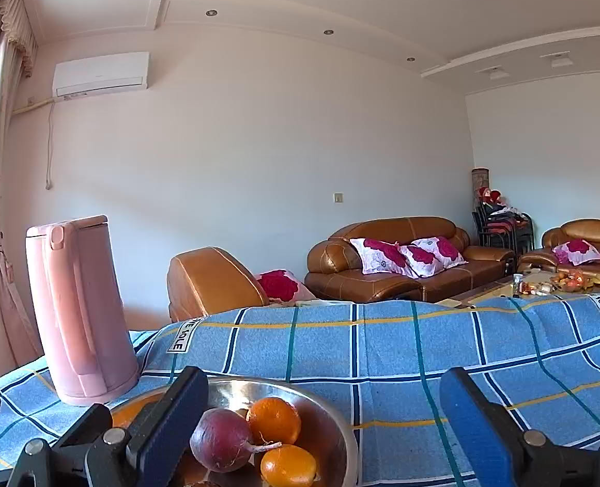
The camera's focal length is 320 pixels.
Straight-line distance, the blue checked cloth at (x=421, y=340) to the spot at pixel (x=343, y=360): 0.1 m.
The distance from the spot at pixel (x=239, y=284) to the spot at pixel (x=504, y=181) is 4.1 m.
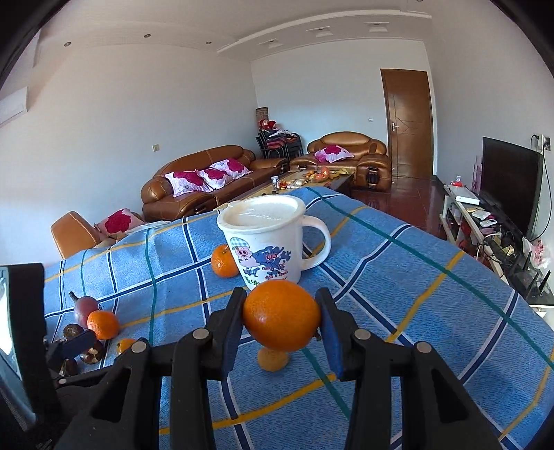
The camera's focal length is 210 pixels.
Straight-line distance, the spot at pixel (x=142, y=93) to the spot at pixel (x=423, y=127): 4.5 m.
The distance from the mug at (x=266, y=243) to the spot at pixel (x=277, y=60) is 4.8 m.
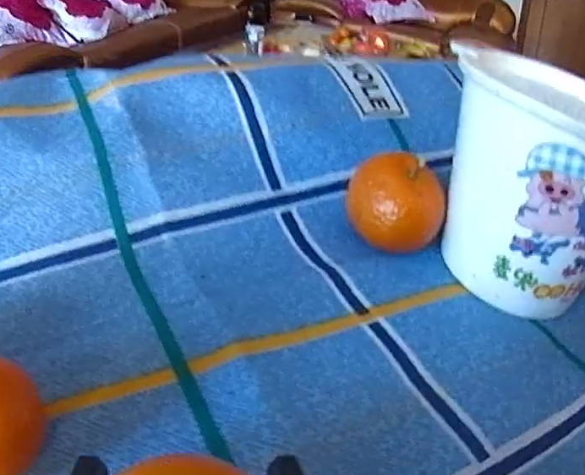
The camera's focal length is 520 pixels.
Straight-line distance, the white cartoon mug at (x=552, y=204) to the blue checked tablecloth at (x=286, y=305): 0.1 m.
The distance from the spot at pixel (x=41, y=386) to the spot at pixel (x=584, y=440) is 0.2 m.
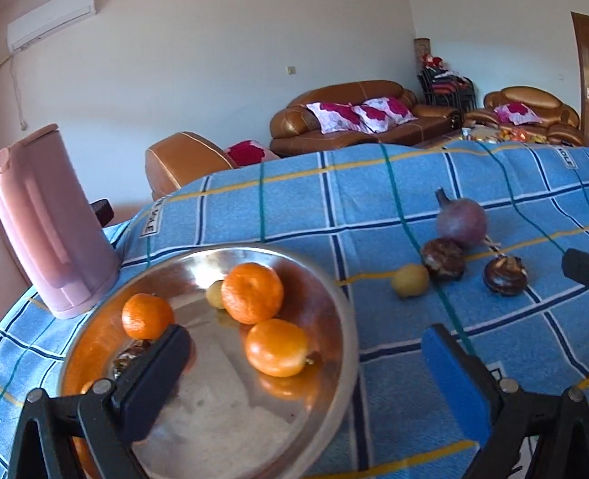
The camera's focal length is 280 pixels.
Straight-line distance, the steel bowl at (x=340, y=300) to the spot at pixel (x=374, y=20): 4.1 m.
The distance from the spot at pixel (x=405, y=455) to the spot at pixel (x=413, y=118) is 3.2 m.
